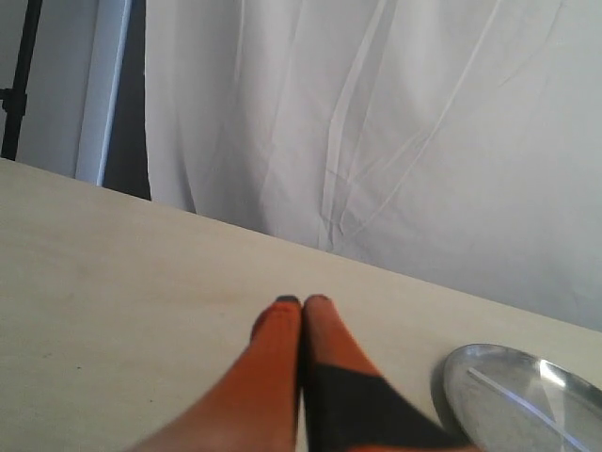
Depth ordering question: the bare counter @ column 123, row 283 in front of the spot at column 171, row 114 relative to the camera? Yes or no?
Yes.

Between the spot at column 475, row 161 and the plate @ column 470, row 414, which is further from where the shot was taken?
The spot at column 475, row 161.

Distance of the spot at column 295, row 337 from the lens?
9.3 cm.

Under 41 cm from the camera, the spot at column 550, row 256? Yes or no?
No.

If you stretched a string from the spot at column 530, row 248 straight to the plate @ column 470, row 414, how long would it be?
46.8 cm.

